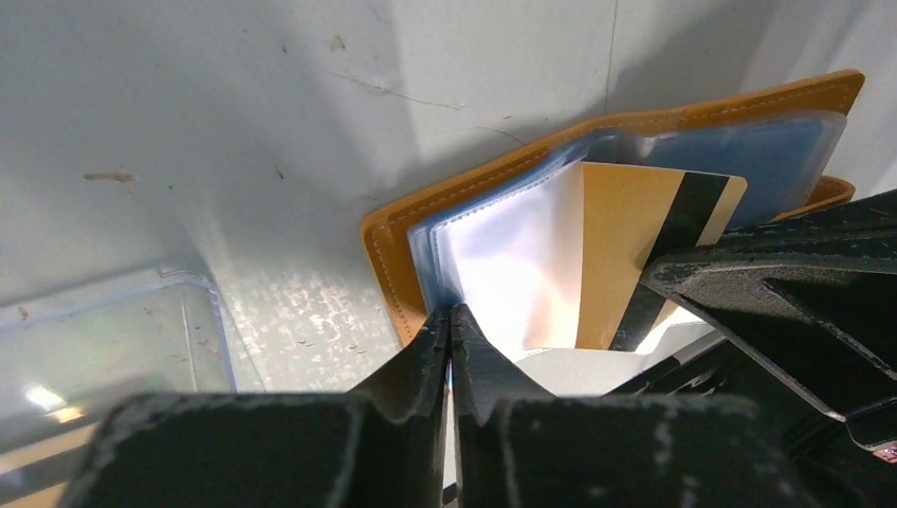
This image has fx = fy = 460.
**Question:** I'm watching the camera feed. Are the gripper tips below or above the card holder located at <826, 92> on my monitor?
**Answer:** Below

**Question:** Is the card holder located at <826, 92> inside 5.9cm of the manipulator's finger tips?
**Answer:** Nope

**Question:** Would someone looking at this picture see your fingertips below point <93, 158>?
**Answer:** Yep

